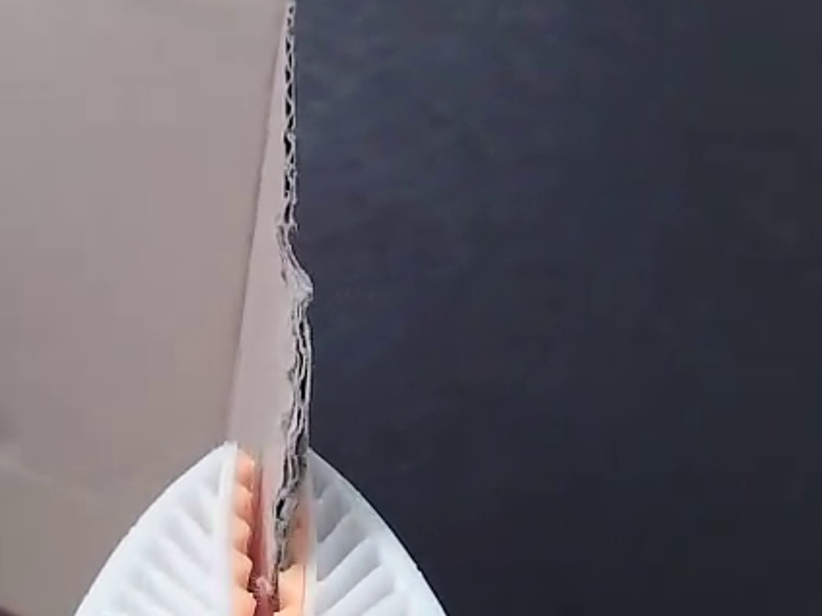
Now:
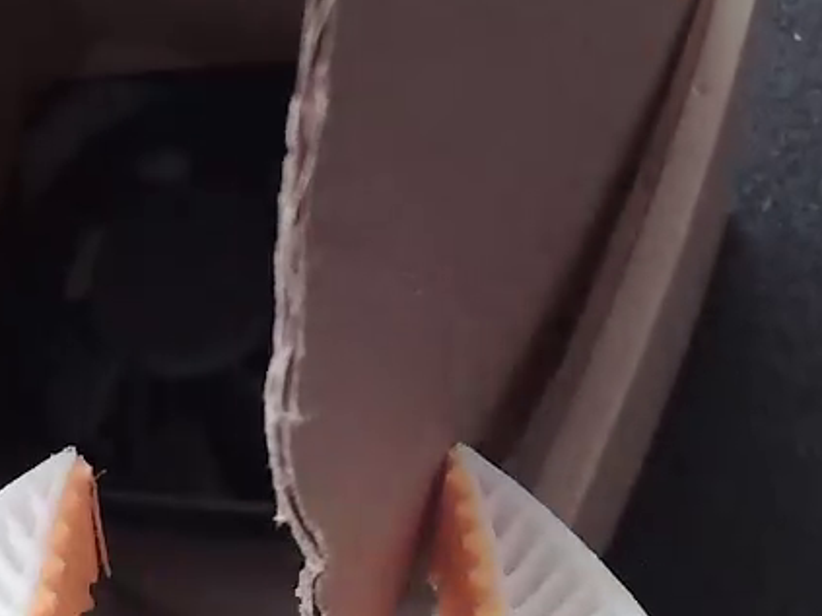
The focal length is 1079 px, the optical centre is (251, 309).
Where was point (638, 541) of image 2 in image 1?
out of view
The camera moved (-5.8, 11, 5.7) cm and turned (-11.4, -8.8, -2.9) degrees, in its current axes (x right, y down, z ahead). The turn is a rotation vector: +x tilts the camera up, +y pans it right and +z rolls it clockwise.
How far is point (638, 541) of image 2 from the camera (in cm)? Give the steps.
Same point in image 1: out of view, so can't triangulate
Depth: about 19.4 cm
